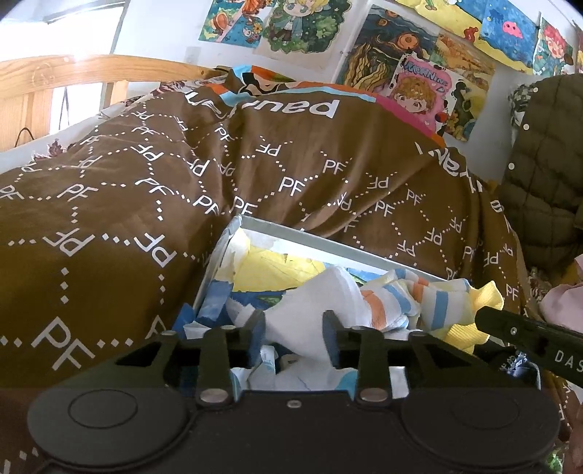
Checking: how far is point (208, 161) from my camera right now?
Options: 33 centimetres | 7 centimetres | 3 centimetres | 15 centimetres
33 centimetres
Checking: how far is point (110, 105) from my camera right now?
Options: 37 centimetres | 114 centimetres | 21 centimetres | 65 centimetres
37 centimetres
Checking: how far is point (247, 90) from my camera right now?
Options: 63 centimetres | 31 centimetres | 15 centimetres
63 centimetres
